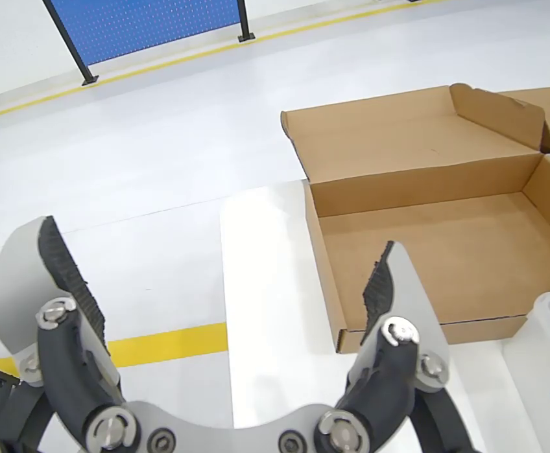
**Question:** How far is the spot at pixel (263,120) away from the spot at pixel (288,31), in inches?
**Answer:** 48 inches

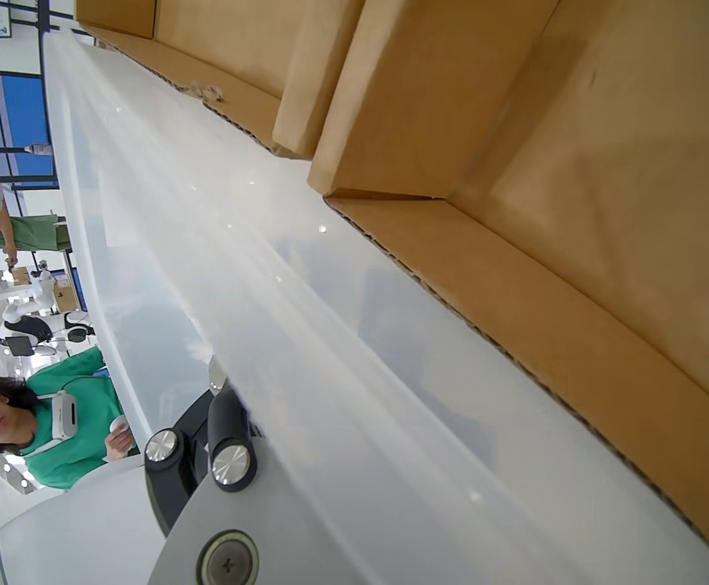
**Question:** How far is the spot at pixel (91,527) away from the spot at pixel (69,520), in inches?
**Answer:** 1 inch

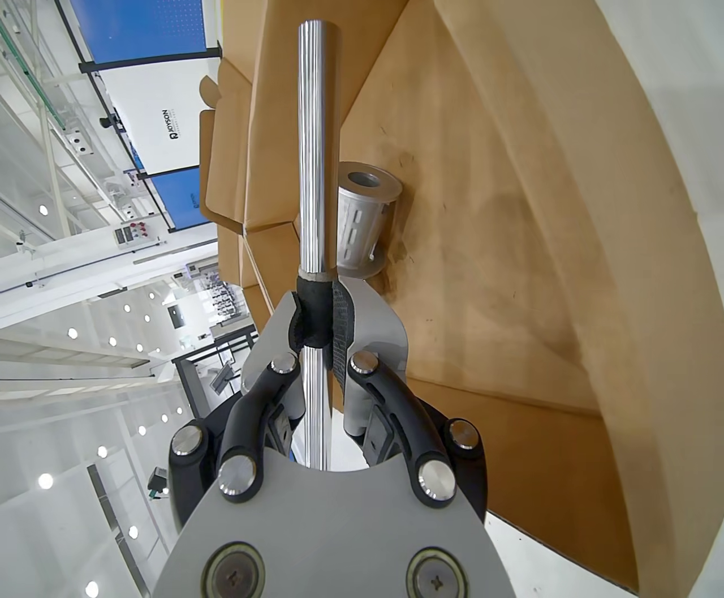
**Question:** How far is the spot at pixel (132,246) away from the spot at pixel (496,275), in inches?
**Answer:** 193 inches

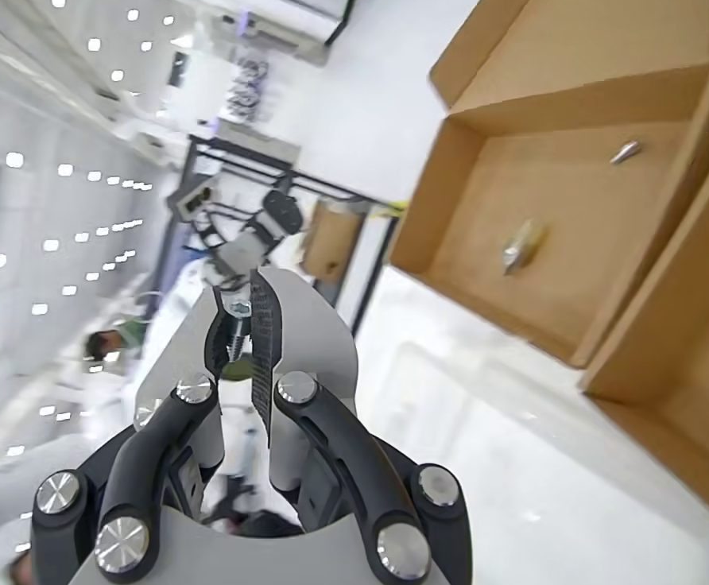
**Question:** How far is the spot at pixel (413,118) away from the spot at pixel (377,3), in inches?
**Answer:** 79 inches

